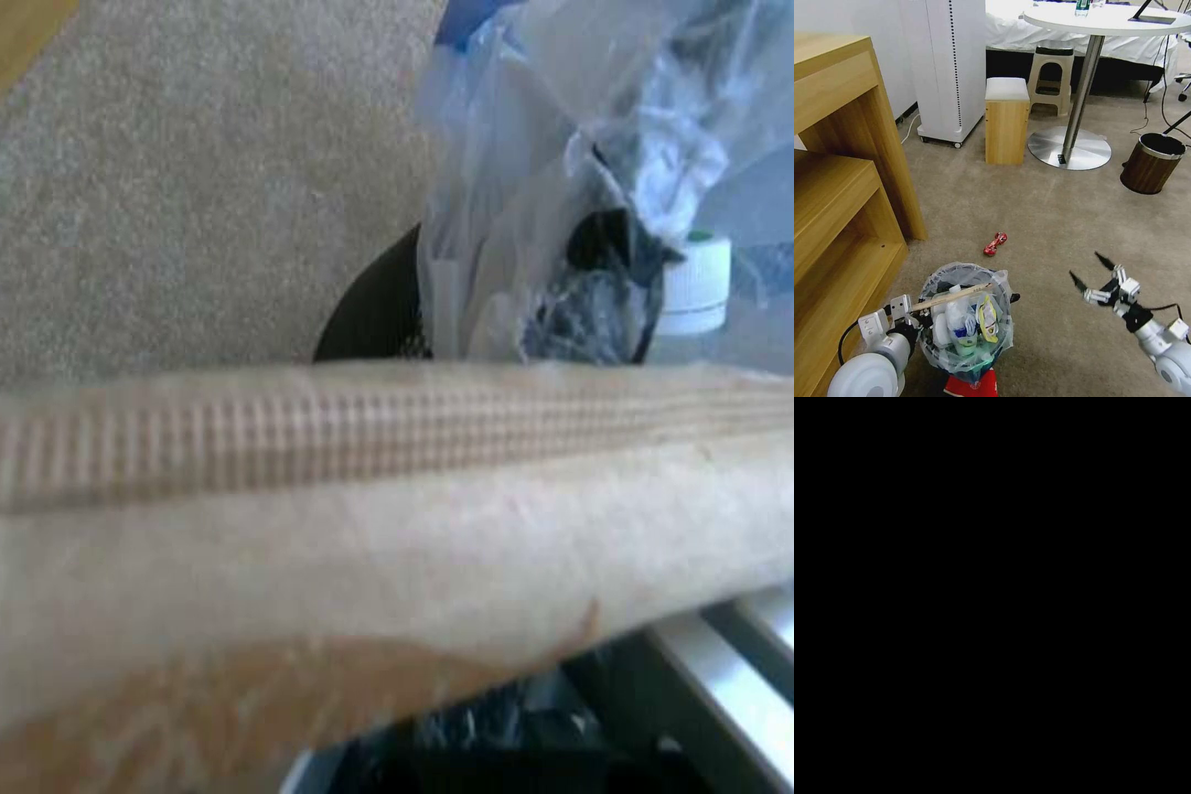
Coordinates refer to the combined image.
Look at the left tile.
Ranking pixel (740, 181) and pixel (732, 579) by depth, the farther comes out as pixel (740, 181).
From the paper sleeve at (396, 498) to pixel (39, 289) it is 344 millimetres.
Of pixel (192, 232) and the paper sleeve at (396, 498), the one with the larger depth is pixel (192, 232).
